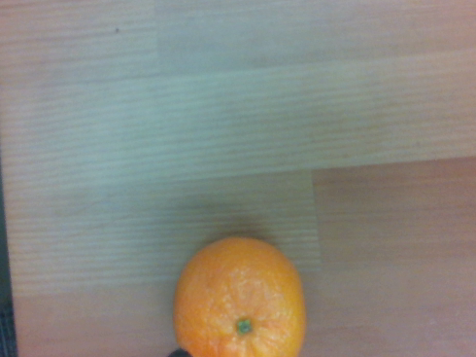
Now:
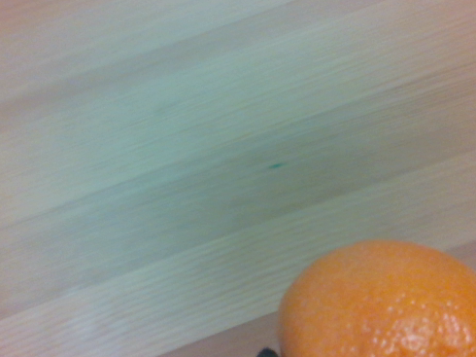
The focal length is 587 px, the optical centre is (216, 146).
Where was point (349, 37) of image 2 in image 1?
out of view
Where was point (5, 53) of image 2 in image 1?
out of view
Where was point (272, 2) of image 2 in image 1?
out of view
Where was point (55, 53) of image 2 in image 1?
out of view
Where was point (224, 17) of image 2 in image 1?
out of view
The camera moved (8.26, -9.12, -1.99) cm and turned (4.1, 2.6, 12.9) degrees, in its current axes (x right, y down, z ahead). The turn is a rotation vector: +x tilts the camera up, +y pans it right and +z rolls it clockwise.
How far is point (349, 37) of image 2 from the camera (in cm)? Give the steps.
Same point in image 1: out of view, so can't triangulate
Depth by eye ≈ 30.5 cm
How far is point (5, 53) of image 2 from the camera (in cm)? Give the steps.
Same point in image 1: out of view, so can't triangulate
Depth by eye ≈ 30.4 cm
